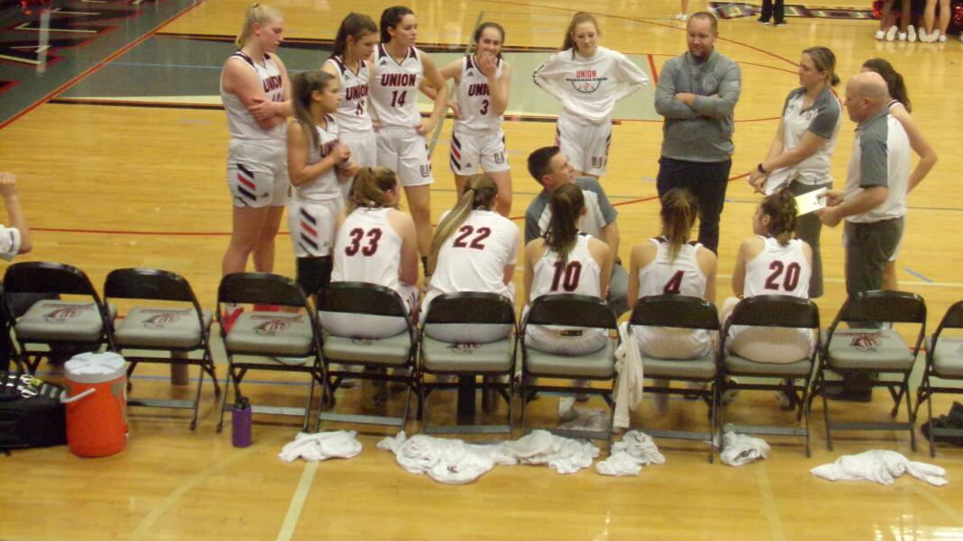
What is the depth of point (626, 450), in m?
5.75
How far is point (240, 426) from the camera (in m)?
5.75
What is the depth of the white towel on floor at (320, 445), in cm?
570.7
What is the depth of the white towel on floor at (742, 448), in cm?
583.6
